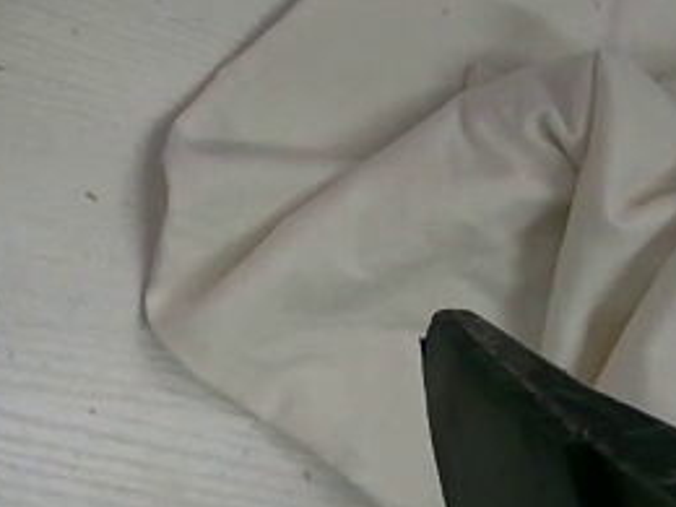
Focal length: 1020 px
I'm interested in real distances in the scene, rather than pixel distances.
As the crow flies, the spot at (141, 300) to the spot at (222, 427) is 0.05 m.
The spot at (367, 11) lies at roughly 0.34 m from the camera.
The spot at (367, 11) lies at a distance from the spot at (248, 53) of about 0.04 m.
